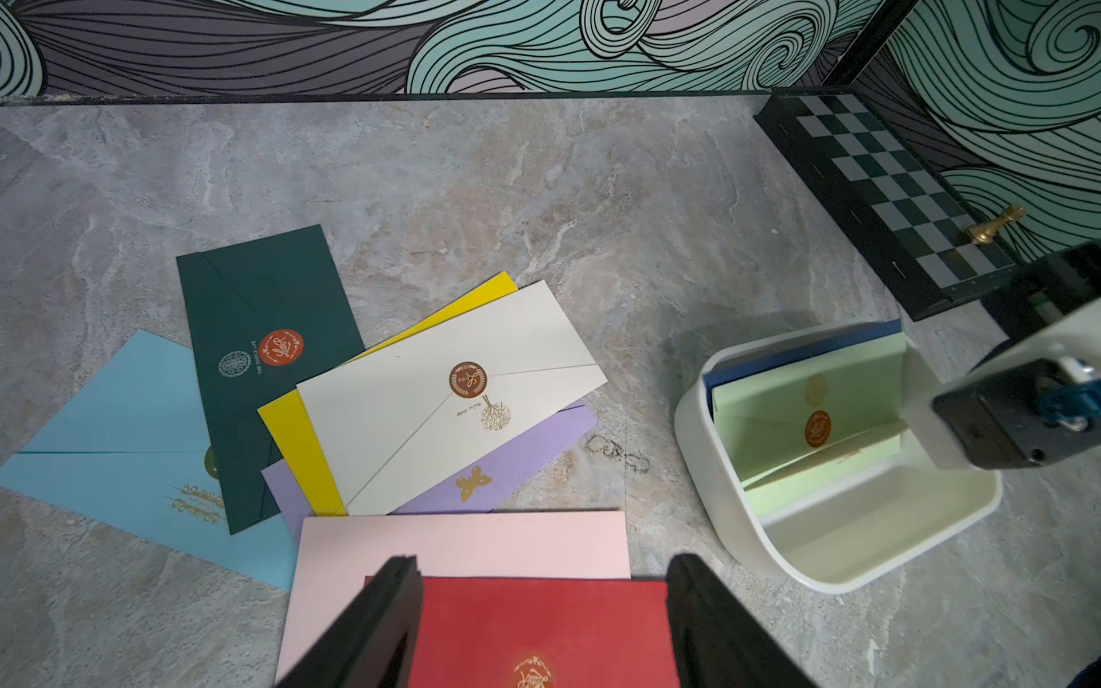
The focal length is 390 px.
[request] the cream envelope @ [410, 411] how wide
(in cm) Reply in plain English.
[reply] Width-wise, the cream envelope @ [410, 411] comes in at 10.8 centimetres.
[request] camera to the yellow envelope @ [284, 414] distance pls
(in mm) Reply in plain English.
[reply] Measured from the camera, the yellow envelope @ [284, 414] is 278 millimetres away.
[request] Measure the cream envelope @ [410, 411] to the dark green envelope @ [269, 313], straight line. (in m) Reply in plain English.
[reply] As the crow flies, the cream envelope @ [410, 411] to the dark green envelope @ [269, 313] is 0.138 metres.
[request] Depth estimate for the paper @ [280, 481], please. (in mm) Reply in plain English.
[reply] In camera coordinates, the paper @ [280, 481] has a depth of 263 millimetres.
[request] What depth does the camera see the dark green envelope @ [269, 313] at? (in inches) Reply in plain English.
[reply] The distance from the camera to the dark green envelope @ [269, 313] is 12.2 inches.
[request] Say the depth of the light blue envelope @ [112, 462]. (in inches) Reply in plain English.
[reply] In this image, the depth of the light blue envelope @ [112, 462] is roughly 9.8 inches.
